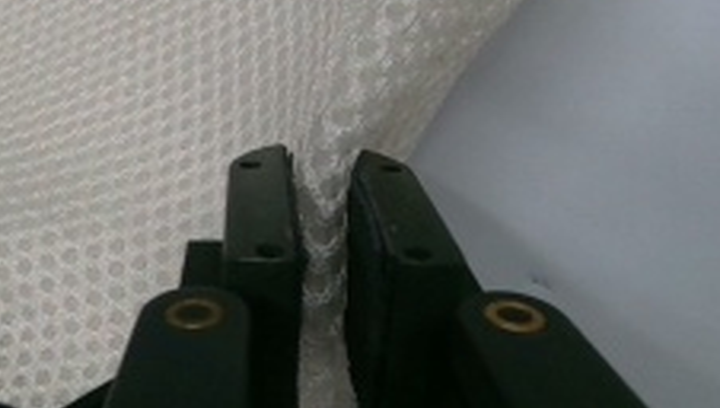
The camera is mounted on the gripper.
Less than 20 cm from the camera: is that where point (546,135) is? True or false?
True.
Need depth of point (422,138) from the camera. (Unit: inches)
Approximately 4 in.
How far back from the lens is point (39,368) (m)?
Approximately 0.11 m.
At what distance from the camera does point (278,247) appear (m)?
Approximately 0.08 m.
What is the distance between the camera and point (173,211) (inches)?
Approximately 5 in.
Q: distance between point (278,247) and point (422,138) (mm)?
Approximately 43 mm.
